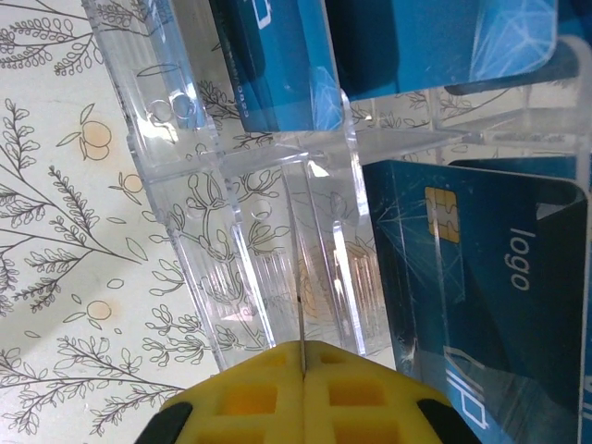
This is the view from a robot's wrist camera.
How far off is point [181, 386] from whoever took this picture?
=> 161mm
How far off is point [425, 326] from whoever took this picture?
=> 92mm
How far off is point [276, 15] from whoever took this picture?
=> 69mm
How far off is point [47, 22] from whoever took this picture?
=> 113mm
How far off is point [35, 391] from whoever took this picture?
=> 151mm
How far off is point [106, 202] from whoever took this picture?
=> 132mm
